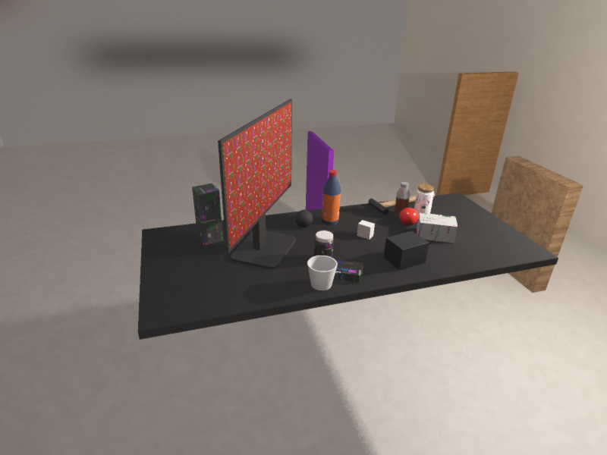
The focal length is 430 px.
| sensor-to-block seen at (x=366, y=230) distance | 1.56 metres |
| line length the block seen at (x=366, y=230) to the bottle seen at (x=402, y=199) | 0.24 metres |
| more distant: the bottle seen at (x=402, y=199) or the jar seen at (x=324, y=243) | the bottle |
